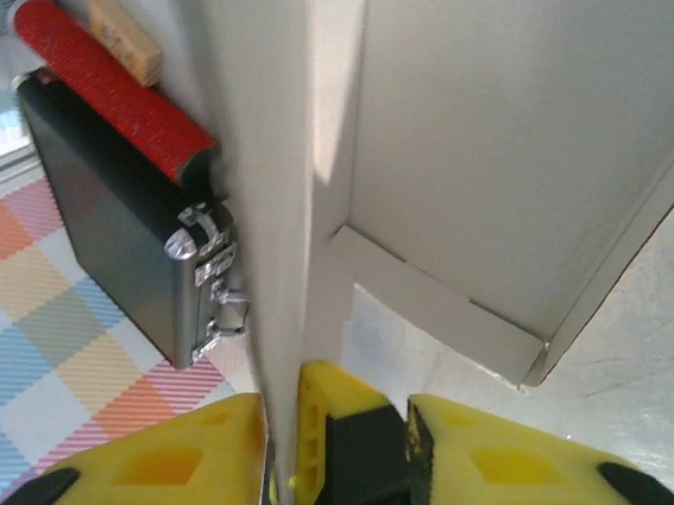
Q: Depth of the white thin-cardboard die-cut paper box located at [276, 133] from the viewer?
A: Around 27.8 cm
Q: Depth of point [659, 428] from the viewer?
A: Around 21.9 cm
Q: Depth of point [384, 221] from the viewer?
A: Around 26.2 cm
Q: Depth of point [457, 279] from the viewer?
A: Around 25.0 cm
